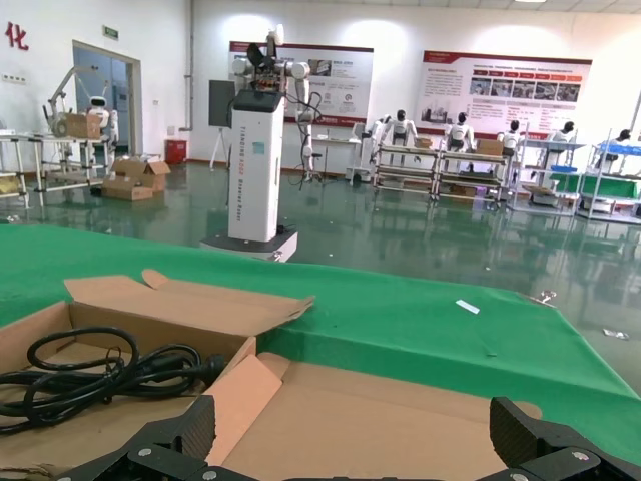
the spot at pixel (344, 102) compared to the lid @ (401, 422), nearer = the lid @ (401, 422)
